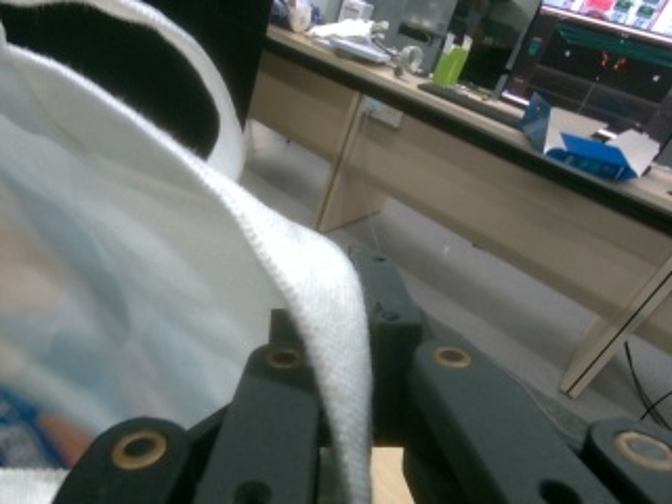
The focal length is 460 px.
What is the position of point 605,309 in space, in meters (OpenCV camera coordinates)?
(0.905, 0.195, 1.615)

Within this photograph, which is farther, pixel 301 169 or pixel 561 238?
pixel 301 169

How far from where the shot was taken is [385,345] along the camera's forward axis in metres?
0.078

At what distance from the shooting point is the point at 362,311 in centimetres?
8.5

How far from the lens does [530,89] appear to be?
1.968 meters

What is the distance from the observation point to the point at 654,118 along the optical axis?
176.4 centimetres

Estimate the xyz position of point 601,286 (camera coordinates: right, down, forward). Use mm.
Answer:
(883, 116, 1599)

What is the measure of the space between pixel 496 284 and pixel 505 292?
0.220 ft

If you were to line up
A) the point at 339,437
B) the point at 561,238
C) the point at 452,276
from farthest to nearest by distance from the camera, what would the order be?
the point at 452,276
the point at 561,238
the point at 339,437

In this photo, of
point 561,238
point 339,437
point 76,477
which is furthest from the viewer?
point 561,238

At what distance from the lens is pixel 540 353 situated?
2.002m

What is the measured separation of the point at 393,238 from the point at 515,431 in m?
2.405

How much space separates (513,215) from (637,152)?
396 mm

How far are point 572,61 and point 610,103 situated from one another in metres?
0.217

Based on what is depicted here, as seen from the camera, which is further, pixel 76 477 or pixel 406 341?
pixel 406 341

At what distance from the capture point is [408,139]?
1.761m

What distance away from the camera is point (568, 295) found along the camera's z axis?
1.664 meters

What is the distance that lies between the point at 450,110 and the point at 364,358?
1623 mm

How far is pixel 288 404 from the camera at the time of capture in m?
0.062

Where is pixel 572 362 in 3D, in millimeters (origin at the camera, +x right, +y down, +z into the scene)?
(950, 446, 1925)

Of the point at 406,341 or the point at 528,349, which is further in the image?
the point at 528,349

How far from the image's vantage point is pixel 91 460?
0.170 ft

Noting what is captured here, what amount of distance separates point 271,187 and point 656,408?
1.943 m
